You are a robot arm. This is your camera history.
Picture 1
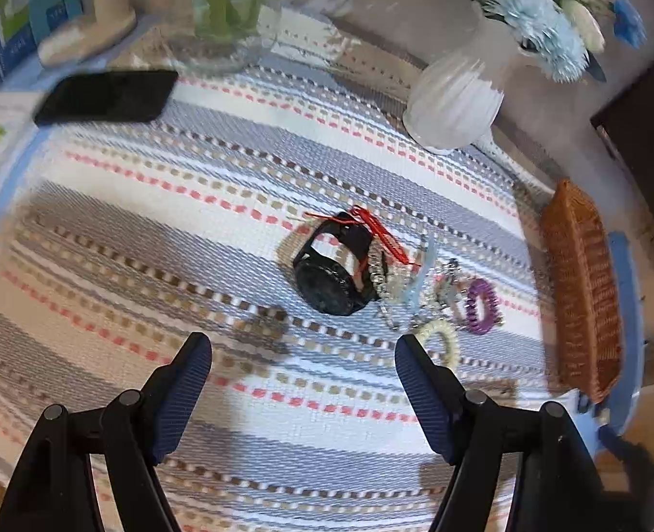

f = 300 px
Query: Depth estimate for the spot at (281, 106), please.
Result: It's 259 millimeters away.
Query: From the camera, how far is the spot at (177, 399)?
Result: It's 76 millimeters away.
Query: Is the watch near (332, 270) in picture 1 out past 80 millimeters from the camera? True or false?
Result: True.
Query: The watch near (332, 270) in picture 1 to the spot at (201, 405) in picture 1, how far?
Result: That's roughly 123 millimeters.
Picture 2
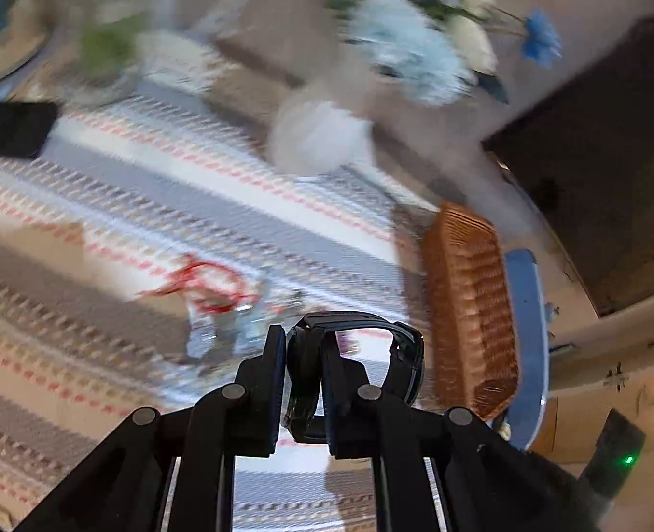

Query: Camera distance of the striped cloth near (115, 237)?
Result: About 204 millimeters.
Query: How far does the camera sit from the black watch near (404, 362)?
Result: Maybe 126 millimeters.
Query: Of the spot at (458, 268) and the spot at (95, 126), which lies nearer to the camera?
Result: The spot at (95, 126) is the nearer one.
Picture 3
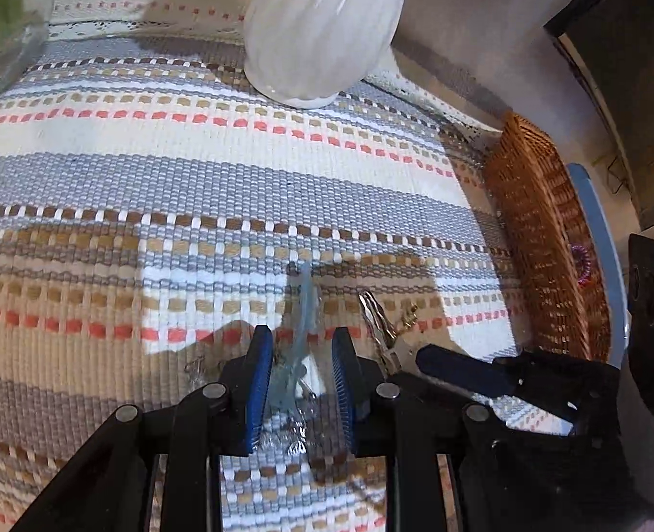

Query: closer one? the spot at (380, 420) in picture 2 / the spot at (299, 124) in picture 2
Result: Should be the spot at (380, 420) in picture 2.
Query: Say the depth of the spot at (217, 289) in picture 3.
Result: Looks like 130 millimeters.
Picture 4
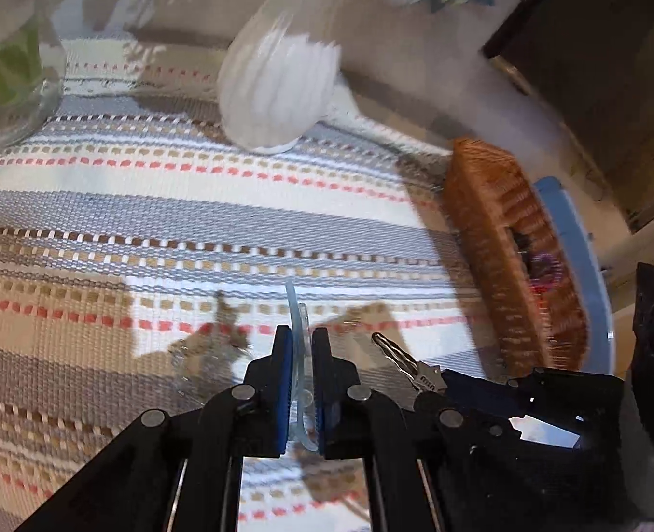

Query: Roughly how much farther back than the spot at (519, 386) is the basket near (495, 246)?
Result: 102 millimeters farther.
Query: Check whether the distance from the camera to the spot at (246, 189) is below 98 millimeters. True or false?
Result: False.
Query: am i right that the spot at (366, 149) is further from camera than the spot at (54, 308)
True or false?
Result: True.
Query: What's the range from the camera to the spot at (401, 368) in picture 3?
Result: Roughly 161 millimeters from the viewpoint.
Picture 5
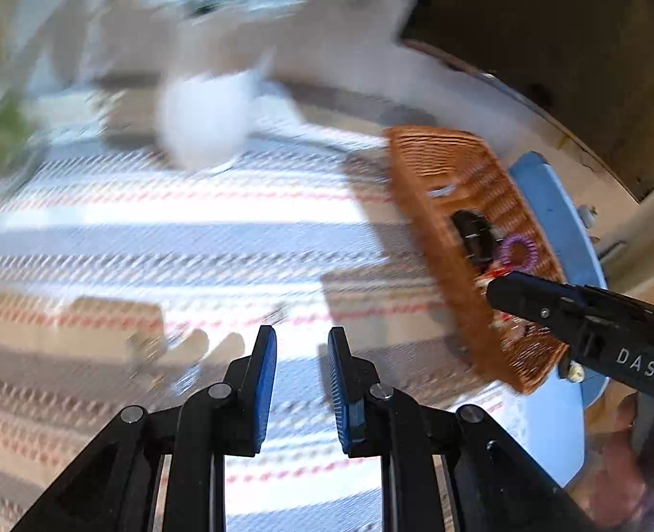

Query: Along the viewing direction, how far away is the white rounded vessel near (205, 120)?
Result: The depth is 200 millimeters.
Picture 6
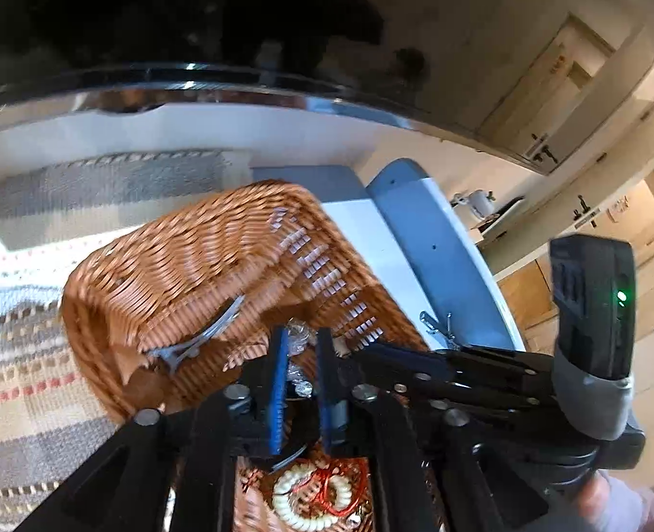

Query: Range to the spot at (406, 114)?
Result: Around 143 millimeters.
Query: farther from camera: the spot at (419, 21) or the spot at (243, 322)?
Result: The spot at (243, 322) is farther.
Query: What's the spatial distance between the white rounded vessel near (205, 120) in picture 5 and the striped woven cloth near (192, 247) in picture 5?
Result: I get 108 millimeters.
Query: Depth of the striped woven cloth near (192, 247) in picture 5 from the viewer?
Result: Approximately 235 millimeters.
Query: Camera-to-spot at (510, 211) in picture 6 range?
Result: 1712 millimeters or so.
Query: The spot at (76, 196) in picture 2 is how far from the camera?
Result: It's 189 millimeters away.
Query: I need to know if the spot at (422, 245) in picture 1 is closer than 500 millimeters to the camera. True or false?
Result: True.
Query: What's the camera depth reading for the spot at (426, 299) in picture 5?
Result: It's roughly 282 millimeters from the lens.
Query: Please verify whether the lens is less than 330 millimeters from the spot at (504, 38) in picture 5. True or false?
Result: True.
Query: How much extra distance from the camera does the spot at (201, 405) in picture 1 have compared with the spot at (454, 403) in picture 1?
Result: 91 millimeters behind.
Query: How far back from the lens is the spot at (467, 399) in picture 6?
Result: Around 113 millimeters.
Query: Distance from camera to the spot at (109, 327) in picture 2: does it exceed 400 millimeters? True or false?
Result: False.
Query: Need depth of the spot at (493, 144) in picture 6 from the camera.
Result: Looks like 242 millimeters.
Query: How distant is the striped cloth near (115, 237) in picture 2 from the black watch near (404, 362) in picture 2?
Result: Roughly 238 millimeters.
